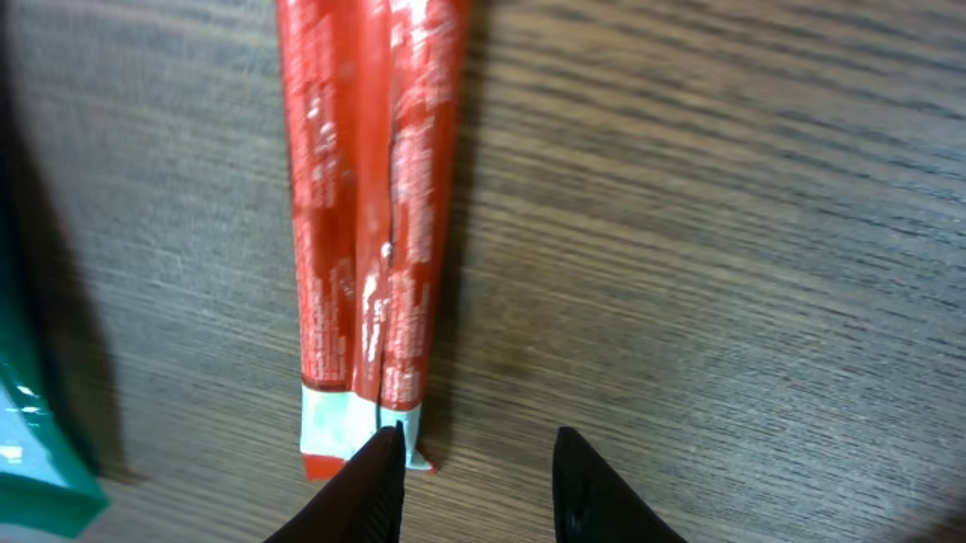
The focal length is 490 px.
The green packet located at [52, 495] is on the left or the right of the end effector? left
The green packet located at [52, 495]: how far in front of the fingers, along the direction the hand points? 3.1 cm
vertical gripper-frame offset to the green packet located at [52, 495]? 5.0 cm down
